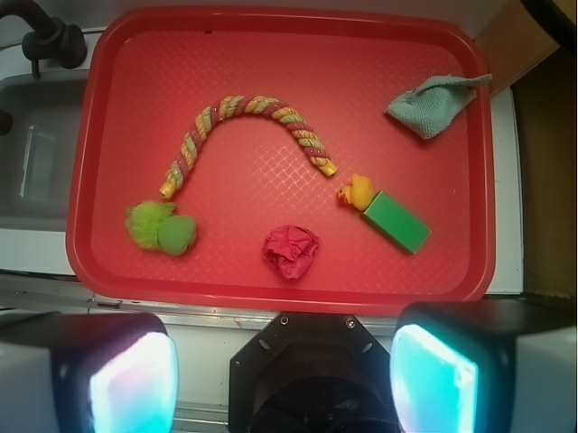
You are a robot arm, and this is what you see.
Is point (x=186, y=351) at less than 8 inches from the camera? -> no
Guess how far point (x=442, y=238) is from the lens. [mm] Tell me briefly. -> The estimated depth of point (x=442, y=238) from the camera is 284 millimeters.
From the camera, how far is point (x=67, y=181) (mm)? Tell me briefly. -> Looking through the camera, point (x=67, y=181) is about 312 millimeters away.
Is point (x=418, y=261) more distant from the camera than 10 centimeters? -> yes
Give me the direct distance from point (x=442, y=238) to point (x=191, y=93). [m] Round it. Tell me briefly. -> The estimated distance from point (x=191, y=93) to point (x=442, y=238) is 0.29 meters.
